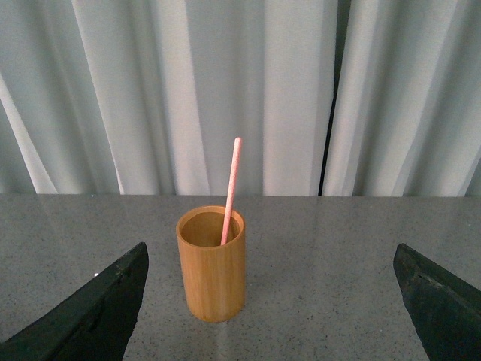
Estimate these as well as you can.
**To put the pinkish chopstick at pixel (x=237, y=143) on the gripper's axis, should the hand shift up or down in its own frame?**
down

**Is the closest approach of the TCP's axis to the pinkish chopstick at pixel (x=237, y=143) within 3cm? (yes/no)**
no

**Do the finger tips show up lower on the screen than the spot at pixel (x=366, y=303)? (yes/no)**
no

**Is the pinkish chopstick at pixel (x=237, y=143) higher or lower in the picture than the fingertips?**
higher

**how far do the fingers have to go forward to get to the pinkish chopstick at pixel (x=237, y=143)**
26.2cm

